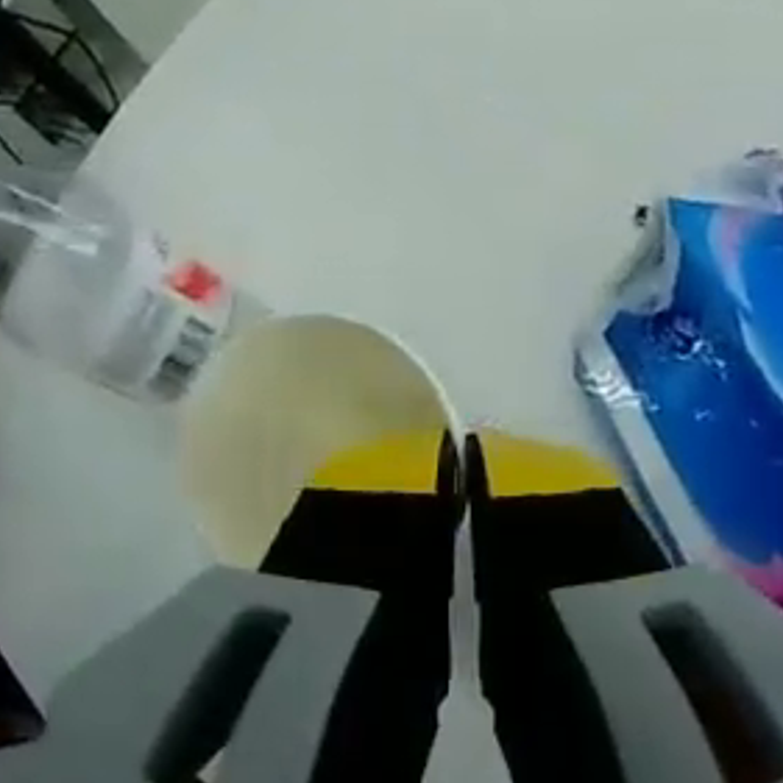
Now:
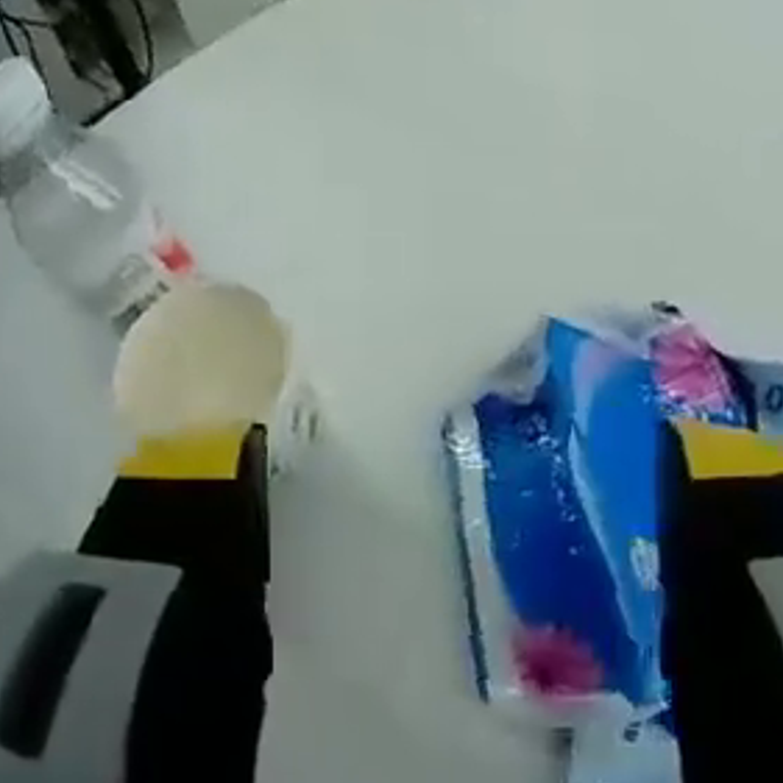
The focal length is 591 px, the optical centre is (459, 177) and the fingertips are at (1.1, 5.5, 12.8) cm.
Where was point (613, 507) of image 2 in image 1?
out of view
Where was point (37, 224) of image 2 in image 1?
[20, 300]
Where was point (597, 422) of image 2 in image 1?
[759, 300]
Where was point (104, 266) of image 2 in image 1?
[114, 319]
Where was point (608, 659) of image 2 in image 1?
out of view
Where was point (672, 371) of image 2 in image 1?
out of view
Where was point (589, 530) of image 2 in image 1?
out of view
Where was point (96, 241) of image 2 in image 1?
[96, 295]
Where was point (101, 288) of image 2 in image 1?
[119, 347]
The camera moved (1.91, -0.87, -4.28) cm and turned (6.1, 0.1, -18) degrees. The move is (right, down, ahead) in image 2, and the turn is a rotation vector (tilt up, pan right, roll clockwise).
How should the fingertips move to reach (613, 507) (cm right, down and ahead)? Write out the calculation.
In image 1: out of view, so can't triangulate
Depth by eye: about 15.8 cm
Right of the camera: about 4.8 cm
Down from the camera: about 10.2 cm
From the fingertips = (right, down, depth) - fingertips = (4.8, 10.2, 15.8) - (1.1, 5.5, 12.8) = (3.7, 4.7, 3.0) cm
Between the fingers? no
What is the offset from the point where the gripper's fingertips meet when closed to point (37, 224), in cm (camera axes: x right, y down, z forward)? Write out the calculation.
In image 1: (20, 300)
Lens distortion: significant, but it mostly cancels in the depth
Corrected for the turn = (20, 300) rotated by (-6.1, -0.1, 18) degrees = (-15, 220)
Disparity in x = -15 - 37 = -52 px
Pixels from centre = -15 - 459 = -474 px
Depth = (focal length * move right - pixels from centre * move ahead) / disparity = (591 * 1.91 - (-474) * (-4.28)) / (-52) = (1128.81 - 2028.72) / (-52) = -899.91 / (-52) = 17.3 cm
Right of the camera: about -15.2 cm
Down from the camera: about 1.7 cm
From the fingertips = (right, down, depth) - fingertips = (-15.2, 1.7, 17.3) - (1.1, 5.5, 12.8) = (-16.3, -3.8, 4.5) cm
Between the fingers? no
